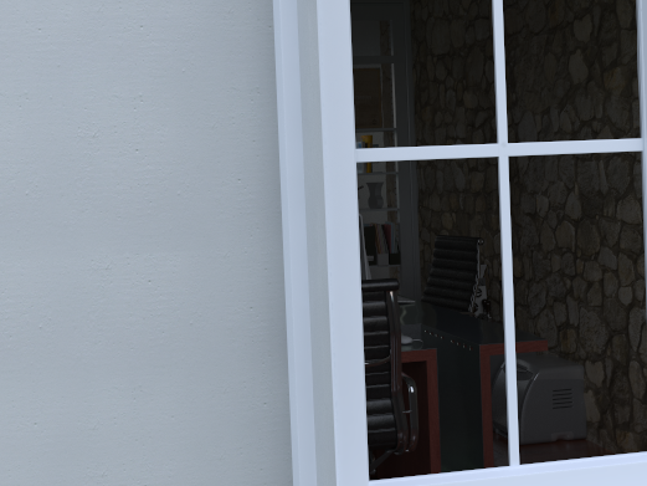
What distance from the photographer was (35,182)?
1819 millimetres

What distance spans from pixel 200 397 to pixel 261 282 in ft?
0.73

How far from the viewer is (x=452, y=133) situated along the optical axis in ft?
23.2

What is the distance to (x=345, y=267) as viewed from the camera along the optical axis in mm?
1835

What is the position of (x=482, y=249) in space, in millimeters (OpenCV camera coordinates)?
(961, 36, 6704)

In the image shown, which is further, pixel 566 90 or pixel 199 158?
pixel 566 90

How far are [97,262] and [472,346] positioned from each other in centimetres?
245

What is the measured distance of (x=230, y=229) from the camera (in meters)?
1.90

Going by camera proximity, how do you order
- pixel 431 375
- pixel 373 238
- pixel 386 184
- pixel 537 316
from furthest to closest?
1. pixel 386 184
2. pixel 373 238
3. pixel 537 316
4. pixel 431 375

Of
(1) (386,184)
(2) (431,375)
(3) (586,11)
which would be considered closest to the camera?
(2) (431,375)

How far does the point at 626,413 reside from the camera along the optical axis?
5.16 metres

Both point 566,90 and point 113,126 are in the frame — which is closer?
point 113,126

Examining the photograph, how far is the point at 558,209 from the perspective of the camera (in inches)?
225

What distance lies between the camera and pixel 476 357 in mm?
4058

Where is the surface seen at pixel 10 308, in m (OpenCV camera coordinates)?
(-0.52, 0.11, 1.82)

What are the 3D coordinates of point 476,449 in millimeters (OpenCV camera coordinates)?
(562, 760, 4112)

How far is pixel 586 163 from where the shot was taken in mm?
5384

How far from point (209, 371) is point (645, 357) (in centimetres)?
349

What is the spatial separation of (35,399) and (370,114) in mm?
6147

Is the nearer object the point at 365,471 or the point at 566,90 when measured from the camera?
the point at 365,471

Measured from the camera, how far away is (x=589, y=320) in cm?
545

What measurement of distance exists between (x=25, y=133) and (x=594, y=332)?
4.08 metres

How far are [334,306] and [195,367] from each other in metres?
0.27
